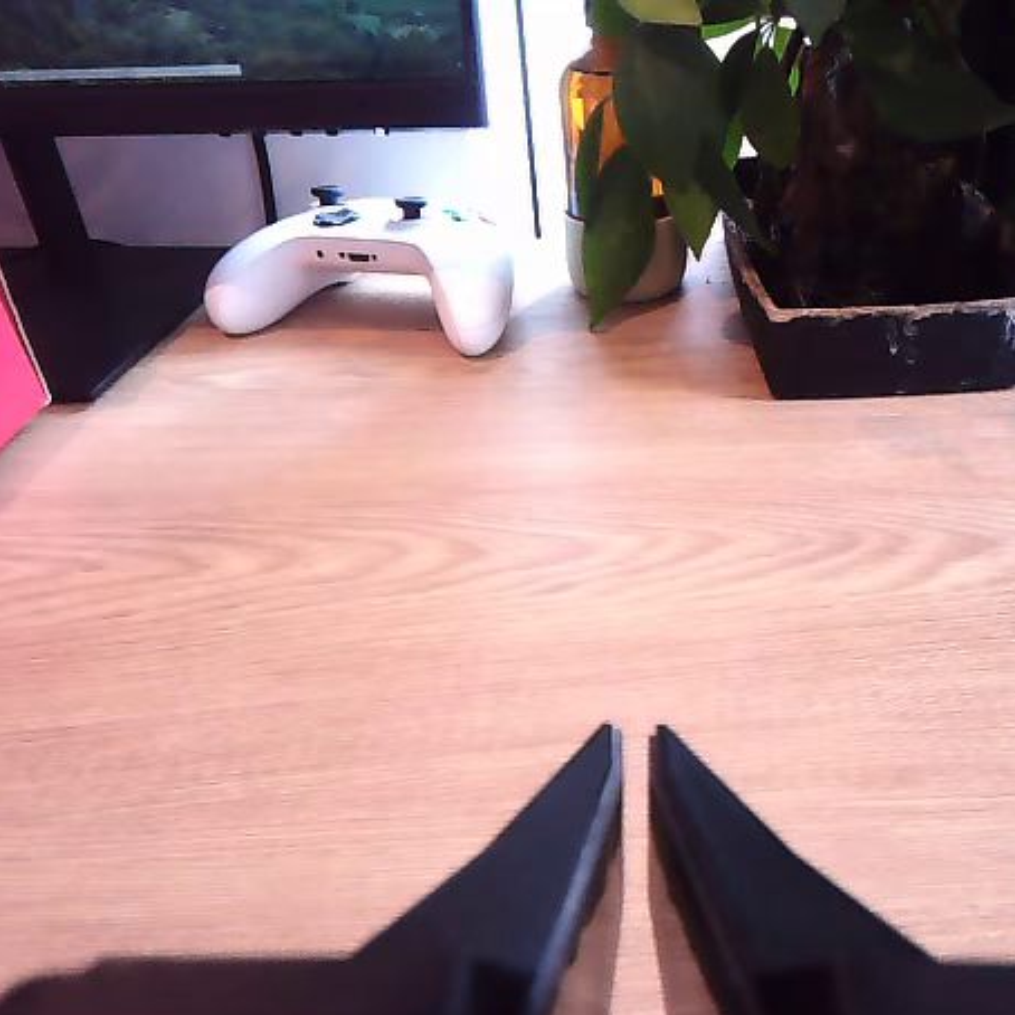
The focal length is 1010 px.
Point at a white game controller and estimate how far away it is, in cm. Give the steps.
Position in the image: (293, 258)
Edges: (223, 255), (513, 280)
Apparent size = √((513 − 223)² + (280 − 255)²) = 291 px
Real size ≈ 15.1 cm
Distance from the camera = focal length × real size / apparent size = 1010 × 15.1 / 291 = 52.4 cm
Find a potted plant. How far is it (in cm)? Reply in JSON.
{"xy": [884, 280], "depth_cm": 49.1}
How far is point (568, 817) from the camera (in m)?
0.102
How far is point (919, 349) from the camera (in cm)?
42.6
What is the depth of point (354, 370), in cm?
48.4
